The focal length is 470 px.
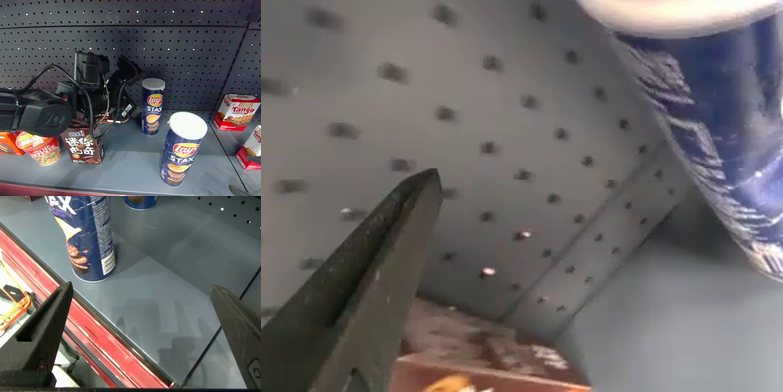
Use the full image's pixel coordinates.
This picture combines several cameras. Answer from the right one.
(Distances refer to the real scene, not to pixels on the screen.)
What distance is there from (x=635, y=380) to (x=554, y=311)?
63 mm

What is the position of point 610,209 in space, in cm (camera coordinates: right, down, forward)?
(4.9, 0.7, 25.5)

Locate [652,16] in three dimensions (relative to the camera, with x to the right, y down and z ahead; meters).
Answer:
(0.028, -0.039, 0.099)

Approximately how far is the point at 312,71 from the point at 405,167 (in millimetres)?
47

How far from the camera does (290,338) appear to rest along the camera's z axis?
0.078m

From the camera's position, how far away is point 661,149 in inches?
9.72

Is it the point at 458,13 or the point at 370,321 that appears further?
the point at 458,13

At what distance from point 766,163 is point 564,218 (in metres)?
0.123

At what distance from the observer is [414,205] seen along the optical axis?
0.110m

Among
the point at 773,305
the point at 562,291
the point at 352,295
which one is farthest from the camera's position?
the point at 562,291

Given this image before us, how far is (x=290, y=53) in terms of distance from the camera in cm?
14.6

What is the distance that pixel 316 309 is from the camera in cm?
8.4

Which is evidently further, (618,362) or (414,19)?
(618,362)

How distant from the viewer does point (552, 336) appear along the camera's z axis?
11.46 inches

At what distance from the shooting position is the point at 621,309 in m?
0.271

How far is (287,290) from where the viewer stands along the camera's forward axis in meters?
0.191

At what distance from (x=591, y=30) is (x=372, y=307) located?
0.142 metres
